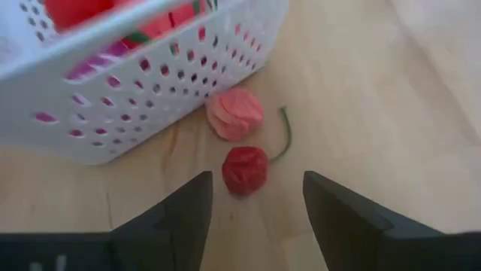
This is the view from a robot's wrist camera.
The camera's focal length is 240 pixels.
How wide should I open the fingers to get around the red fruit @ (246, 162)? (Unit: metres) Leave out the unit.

0.023

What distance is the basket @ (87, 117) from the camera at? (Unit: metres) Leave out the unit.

0.096

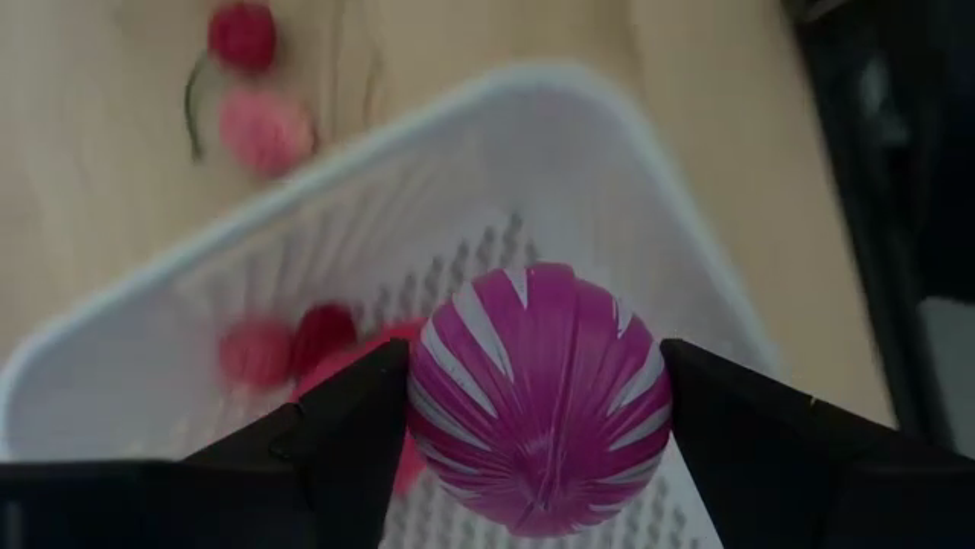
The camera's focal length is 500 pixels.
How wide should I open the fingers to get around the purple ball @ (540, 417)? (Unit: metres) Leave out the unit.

0.051

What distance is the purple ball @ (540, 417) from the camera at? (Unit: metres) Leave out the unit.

0.085

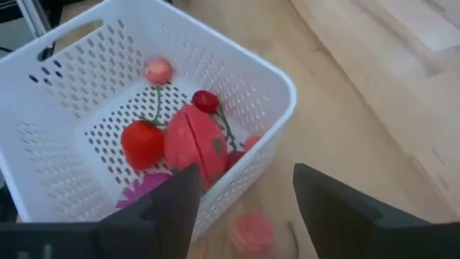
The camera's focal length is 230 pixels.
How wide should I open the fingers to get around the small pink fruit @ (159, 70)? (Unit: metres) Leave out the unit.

0.027

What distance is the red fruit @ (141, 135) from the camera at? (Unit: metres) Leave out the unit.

0.185

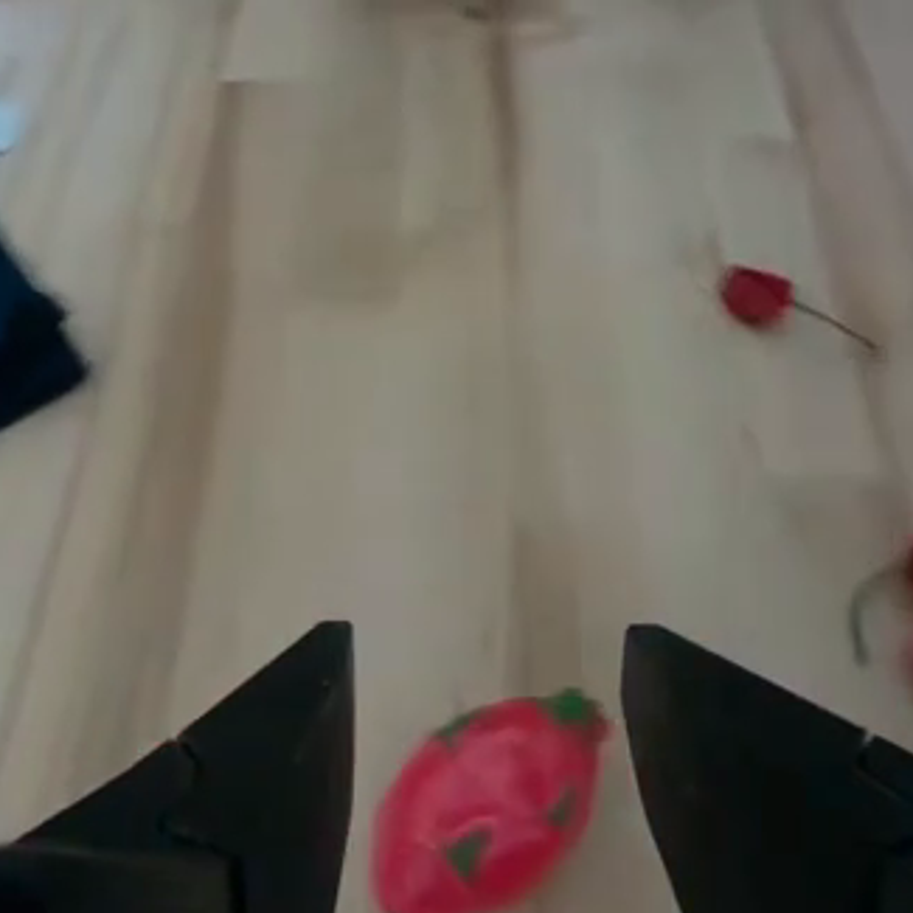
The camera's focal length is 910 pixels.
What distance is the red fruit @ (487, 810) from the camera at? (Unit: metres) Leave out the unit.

0.226

